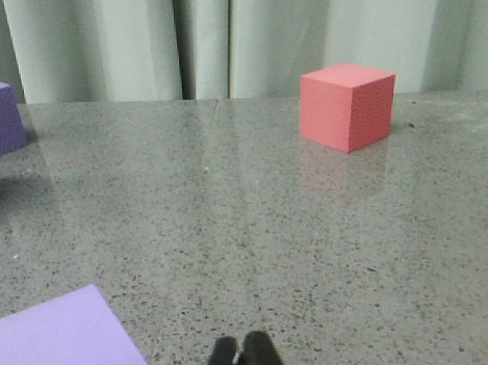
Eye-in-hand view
Query: To keep the red cube @ (x=344, y=97) in view, which half of the photo should you cover, the right or left? Return JSON.
Result: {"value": "left"}
Query: In a list sorted by decreasing x-coordinate, would an object exactly at the image centre come before or after the red cube @ (x=344, y=97)? Return JSON.
Result: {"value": "after"}
